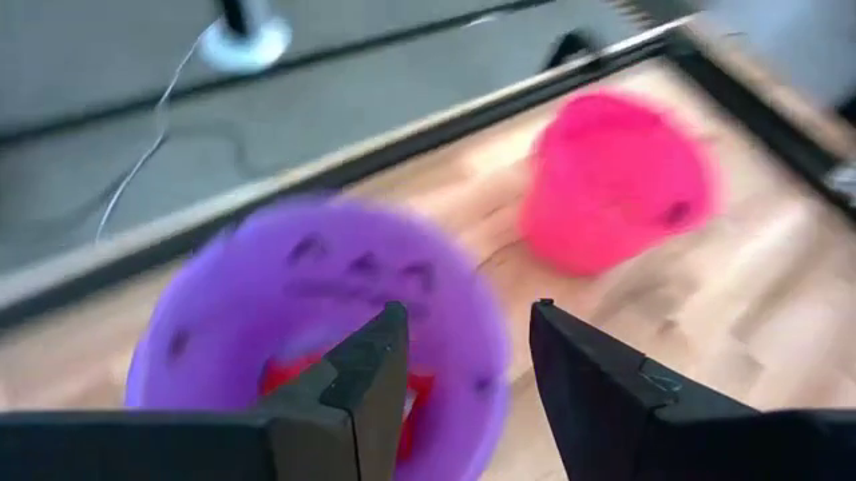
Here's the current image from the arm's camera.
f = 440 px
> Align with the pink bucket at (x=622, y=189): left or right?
Right.
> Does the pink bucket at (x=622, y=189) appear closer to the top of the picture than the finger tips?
Yes.
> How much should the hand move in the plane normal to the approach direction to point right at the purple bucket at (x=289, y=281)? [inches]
Left 4.1 inches, then down 2.6 inches.
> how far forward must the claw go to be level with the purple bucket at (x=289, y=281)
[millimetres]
About 165 millimetres.
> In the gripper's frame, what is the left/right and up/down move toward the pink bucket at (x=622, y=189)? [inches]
Right 7.1 inches, then down 1.6 inches.
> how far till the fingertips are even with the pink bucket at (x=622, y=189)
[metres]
About 0.332 metres.
